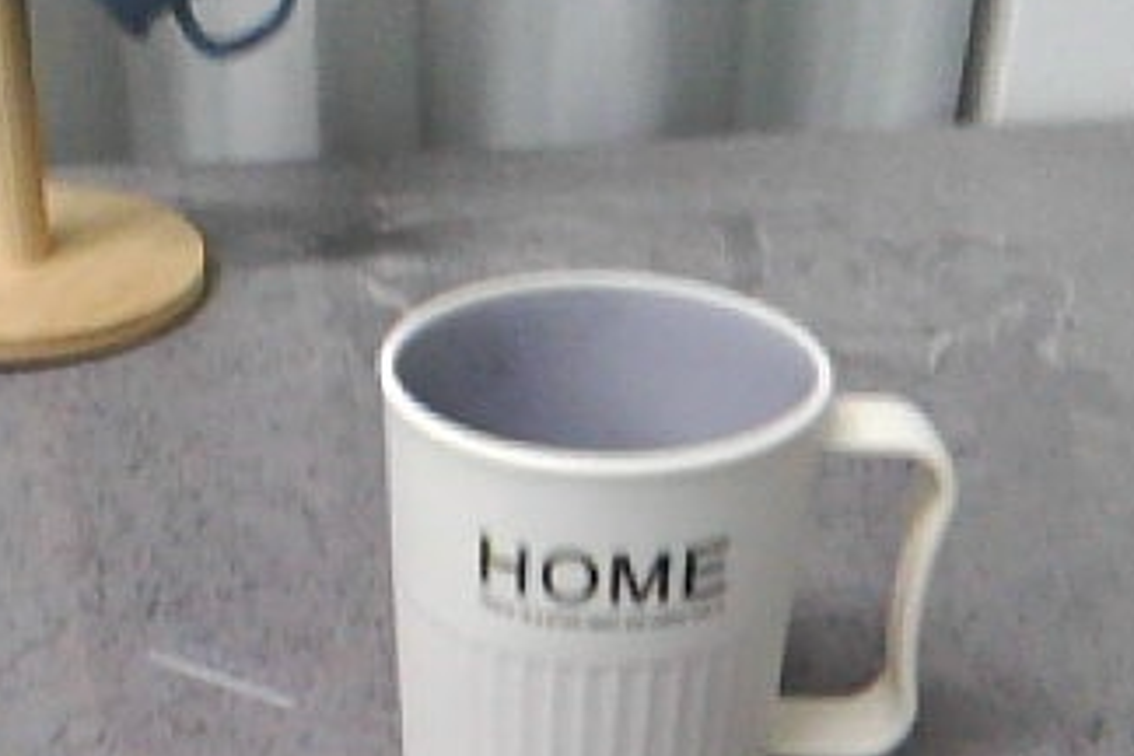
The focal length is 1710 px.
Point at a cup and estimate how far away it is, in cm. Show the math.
Location: (533, 722)
Edges: (392, 590), (934, 557)
Span in the image = sqrt((934 - 392)^2 + (590 - 557)^2) = 543 px
Real span ≈ 10.0 cm
Distance from the camera = focal length * real span / span in the image = 1710 * 10.0 / 543 = 31.5 cm
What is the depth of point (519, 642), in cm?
29.6
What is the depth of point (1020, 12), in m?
0.68
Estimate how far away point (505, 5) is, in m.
0.67
